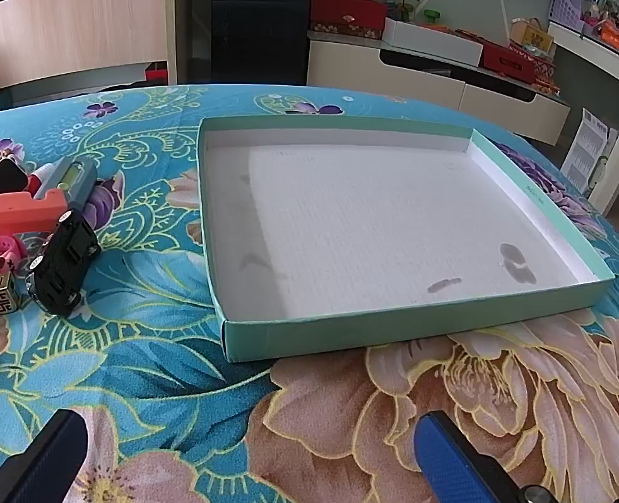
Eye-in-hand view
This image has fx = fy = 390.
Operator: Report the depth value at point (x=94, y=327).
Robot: roughly 0.178 meters
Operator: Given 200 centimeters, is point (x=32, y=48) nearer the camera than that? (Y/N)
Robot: Y
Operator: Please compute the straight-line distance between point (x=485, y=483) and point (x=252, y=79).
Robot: roughly 1.382 meters
